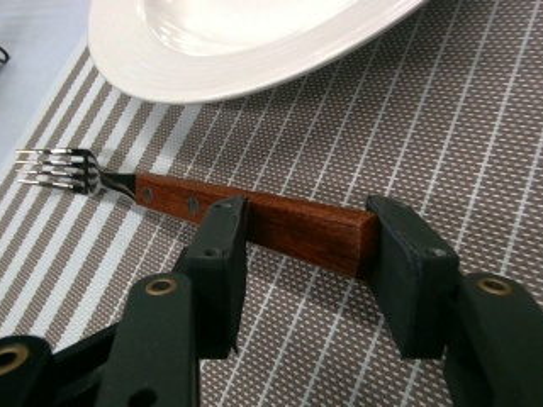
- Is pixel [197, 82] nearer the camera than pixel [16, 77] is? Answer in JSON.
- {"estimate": true}
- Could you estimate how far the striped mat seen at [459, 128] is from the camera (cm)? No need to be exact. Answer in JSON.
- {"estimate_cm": 12}
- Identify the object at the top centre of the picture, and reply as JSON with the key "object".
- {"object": "plate"}
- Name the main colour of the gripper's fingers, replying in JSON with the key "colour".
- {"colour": "black"}
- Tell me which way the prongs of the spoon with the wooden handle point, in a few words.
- It's a fork, pointing left.
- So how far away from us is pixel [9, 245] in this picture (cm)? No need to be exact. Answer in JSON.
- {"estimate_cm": 21}
